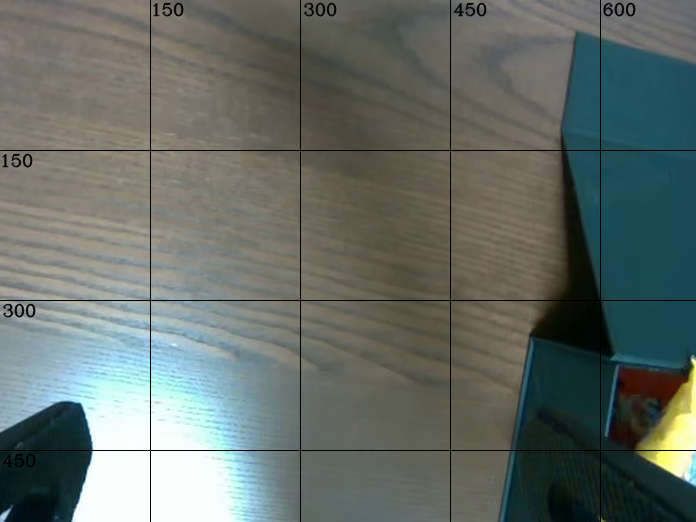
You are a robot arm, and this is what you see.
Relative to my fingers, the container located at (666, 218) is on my right.
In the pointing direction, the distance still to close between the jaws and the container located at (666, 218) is 26.0 cm.
